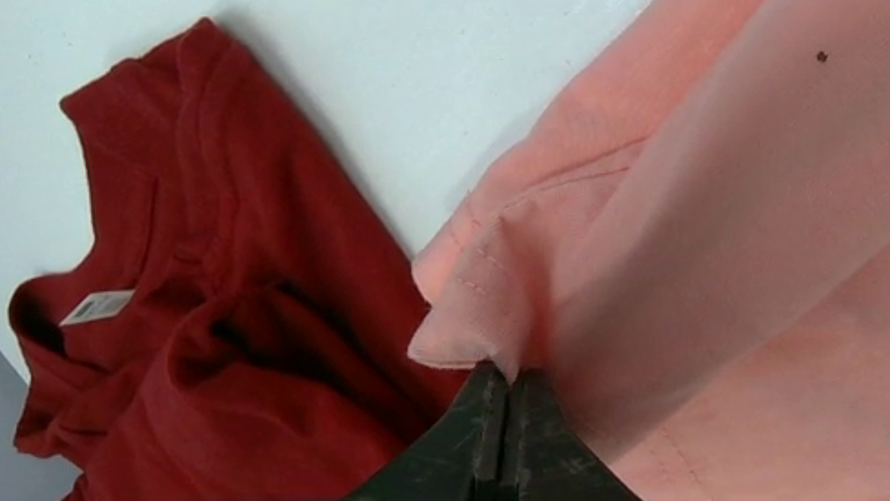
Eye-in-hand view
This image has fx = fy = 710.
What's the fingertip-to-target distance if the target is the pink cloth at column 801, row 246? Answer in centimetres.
6.2 cm

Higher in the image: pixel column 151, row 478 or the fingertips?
The fingertips

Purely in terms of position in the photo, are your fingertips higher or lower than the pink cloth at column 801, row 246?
Lower

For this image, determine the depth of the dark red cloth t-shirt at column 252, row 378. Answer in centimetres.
19.0 cm

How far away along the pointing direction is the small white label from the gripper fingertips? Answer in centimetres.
8.1 cm

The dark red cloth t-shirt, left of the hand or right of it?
Left

